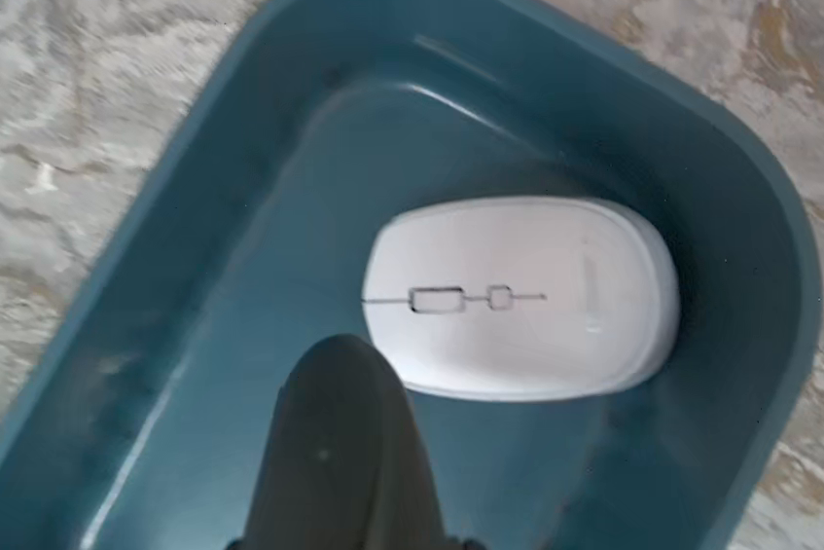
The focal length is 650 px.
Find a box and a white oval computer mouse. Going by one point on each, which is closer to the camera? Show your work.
Box: at (780, 275), depth ≈ 16.6 cm
White oval computer mouse: at (527, 304), depth ≈ 20.0 cm
Depths: 16.6 < 20.0
Closer: box
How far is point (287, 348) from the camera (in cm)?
22.9
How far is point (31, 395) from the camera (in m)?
0.170
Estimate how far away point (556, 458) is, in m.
0.219
